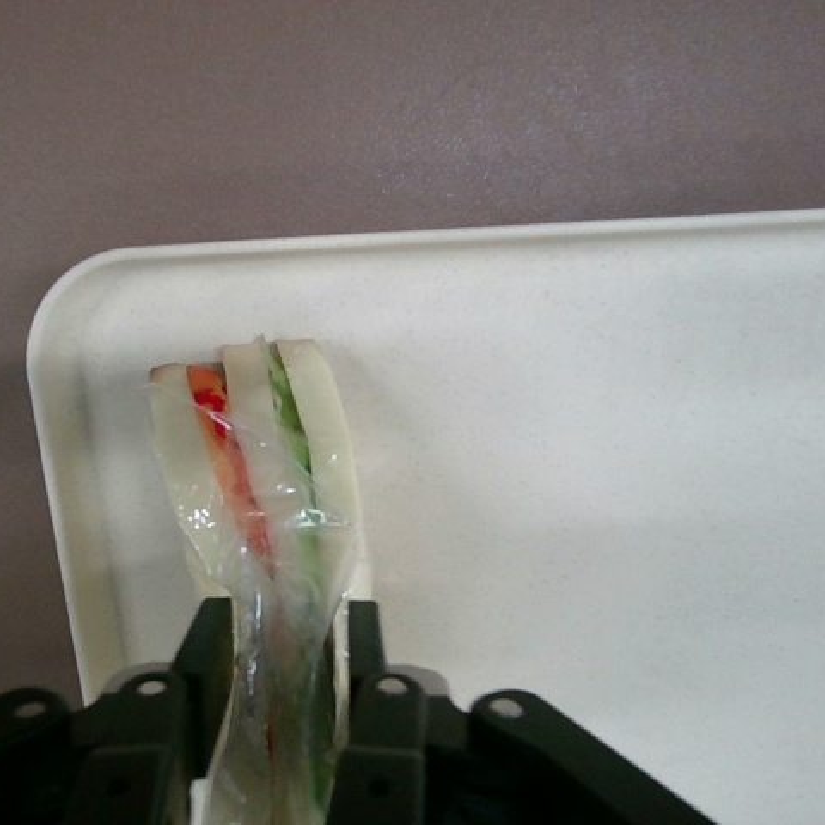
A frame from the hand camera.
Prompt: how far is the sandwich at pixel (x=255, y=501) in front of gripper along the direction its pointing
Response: 6 mm

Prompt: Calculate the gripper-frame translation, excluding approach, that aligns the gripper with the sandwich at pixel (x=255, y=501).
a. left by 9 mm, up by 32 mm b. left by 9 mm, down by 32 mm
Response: a

